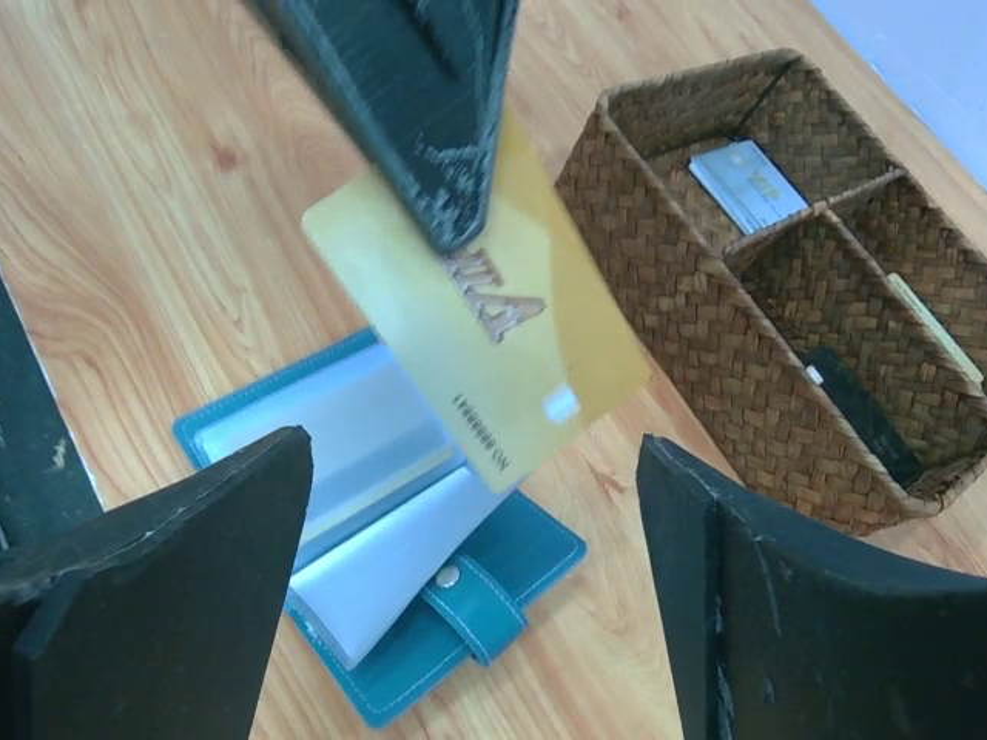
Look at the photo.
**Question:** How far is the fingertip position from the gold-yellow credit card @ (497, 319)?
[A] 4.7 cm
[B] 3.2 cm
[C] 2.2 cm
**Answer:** [B] 3.2 cm

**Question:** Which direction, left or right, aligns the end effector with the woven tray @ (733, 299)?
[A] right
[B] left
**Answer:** [A] right

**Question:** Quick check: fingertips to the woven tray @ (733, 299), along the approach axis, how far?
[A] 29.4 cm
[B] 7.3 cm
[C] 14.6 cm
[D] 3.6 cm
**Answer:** [C] 14.6 cm

